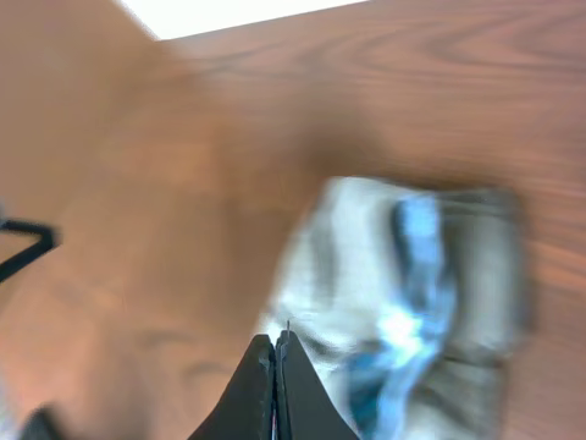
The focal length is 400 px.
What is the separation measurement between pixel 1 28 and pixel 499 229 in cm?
91.2

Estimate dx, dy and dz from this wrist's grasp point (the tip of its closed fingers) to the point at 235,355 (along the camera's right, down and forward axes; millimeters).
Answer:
(-60, 115, 341)

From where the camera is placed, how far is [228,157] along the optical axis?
602mm

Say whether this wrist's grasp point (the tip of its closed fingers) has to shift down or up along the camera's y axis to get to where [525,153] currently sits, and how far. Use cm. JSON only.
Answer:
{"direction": "up", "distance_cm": 9.4}

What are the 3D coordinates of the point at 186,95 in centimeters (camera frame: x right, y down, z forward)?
(-21.1, -24.4, 77.0)

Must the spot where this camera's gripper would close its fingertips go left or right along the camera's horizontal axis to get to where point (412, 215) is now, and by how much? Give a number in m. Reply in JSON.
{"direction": "right", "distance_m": 0.097}

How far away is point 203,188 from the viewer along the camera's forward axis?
603 millimetres

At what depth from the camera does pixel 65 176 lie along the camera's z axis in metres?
0.863

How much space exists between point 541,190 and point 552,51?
150 millimetres

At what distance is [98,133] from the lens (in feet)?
2.929

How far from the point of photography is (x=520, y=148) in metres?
0.366

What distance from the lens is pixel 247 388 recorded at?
0.216 feet

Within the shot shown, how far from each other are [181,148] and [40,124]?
0.366 metres

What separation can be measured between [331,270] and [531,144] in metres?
0.214

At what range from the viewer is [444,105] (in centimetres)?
42.9

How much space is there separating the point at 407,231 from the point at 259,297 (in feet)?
0.679

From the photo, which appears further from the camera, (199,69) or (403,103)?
(199,69)

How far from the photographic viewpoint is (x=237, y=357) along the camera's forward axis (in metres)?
0.434

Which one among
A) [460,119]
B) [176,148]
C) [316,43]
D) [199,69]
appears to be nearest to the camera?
[460,119]

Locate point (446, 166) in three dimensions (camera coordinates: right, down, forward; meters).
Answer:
(0.151, -0.052, 0.398)

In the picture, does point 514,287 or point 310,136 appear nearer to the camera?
point 514,287

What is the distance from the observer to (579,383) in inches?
10.81

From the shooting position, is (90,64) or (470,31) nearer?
(470,31)

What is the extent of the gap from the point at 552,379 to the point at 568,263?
87mm

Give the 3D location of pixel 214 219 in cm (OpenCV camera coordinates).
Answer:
(-11.2, -0.1, 55.7)

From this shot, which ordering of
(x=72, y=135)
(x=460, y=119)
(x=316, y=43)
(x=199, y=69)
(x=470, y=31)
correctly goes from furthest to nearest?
(x=72, y=135) → (x=199, y=69) → (x=316, y=43) → (x=470, y=31) → (x=460, y=119)

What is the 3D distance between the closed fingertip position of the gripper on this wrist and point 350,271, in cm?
22.9
